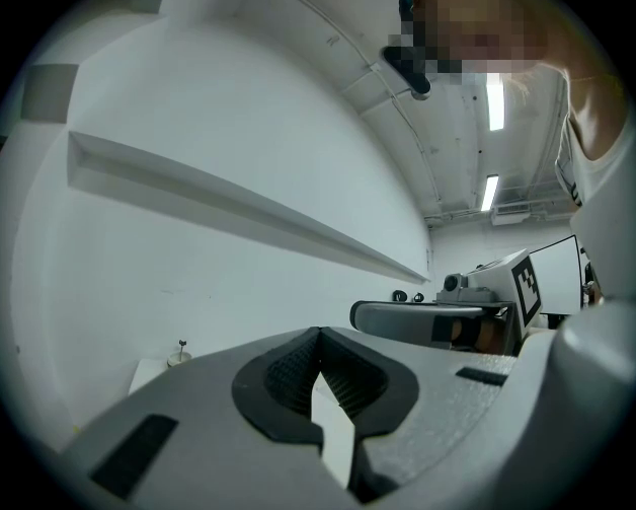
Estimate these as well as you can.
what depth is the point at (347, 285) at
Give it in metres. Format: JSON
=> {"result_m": 1.23}
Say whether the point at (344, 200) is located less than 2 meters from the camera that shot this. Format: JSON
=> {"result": true}
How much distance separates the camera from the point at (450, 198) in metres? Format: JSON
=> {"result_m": 2.99}
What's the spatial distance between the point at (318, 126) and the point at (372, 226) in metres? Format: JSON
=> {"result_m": 0.93}
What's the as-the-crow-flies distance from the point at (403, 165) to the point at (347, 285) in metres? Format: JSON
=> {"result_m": 2.49}
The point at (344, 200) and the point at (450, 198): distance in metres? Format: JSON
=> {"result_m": 3.81}
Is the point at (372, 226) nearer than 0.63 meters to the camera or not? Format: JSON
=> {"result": false}
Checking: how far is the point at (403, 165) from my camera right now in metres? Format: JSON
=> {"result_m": 2.30}
